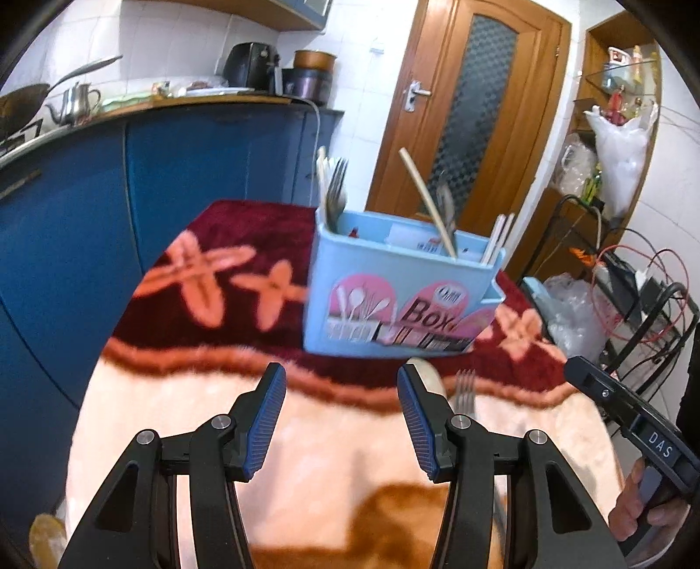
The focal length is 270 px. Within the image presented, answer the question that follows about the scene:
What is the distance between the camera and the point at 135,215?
47.3 cm

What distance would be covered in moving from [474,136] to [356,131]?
2.132 ft

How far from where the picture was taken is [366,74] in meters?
1.095

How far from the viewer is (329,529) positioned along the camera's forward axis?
0.416 feet

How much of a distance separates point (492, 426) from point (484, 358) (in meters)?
0.089

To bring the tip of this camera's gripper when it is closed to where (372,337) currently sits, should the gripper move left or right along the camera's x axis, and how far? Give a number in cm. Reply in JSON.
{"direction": "right", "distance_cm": 2.5}

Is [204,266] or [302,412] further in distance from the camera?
[204,266]

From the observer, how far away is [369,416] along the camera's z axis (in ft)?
0.653

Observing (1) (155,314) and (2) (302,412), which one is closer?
(2) (302,412)

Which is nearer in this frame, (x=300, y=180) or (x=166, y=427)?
(x=166, y=427)

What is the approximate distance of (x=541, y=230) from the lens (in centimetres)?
101.8

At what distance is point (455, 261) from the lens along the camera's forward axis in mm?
190

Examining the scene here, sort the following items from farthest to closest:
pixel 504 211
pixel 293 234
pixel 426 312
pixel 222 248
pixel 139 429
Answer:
pixel 504 211, pixel 293 234, pixel 222 248, pixel 426 312, pixel 139 429

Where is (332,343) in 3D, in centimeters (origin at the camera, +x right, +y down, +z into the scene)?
(-1.0, 3.9, 23.6)

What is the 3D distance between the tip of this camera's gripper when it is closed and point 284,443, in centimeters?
8.8

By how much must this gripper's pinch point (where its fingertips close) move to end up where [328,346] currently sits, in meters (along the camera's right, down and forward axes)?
(-0.014, 0.007, 0.108)

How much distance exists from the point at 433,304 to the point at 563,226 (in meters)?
0.559

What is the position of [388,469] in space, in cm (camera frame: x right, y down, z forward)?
(3.2, 12.4, 16.7)

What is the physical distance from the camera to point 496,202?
1265mm

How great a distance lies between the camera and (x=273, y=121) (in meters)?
0.813

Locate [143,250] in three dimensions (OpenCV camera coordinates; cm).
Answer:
(-51.0, -12.5, 54.0)

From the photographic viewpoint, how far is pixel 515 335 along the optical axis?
0.342 m

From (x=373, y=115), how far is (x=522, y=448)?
5.192 feet

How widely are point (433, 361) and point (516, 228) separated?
4.733 feet

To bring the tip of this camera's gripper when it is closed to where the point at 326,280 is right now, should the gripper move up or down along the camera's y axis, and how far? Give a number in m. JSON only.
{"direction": "up", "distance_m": 0.048}

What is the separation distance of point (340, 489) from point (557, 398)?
0.923ft

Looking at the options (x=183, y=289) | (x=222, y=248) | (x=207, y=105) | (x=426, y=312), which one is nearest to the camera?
(x=426, y=312)
